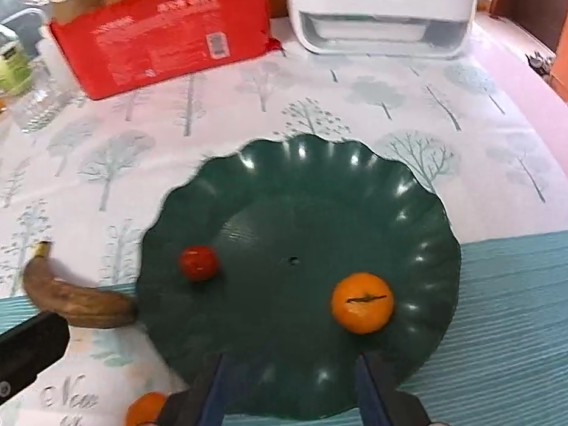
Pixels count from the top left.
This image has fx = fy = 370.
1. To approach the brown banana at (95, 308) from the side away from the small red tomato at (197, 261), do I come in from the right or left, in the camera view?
left
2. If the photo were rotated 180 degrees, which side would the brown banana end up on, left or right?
right
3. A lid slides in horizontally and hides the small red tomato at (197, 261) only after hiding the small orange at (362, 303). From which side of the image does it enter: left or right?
right
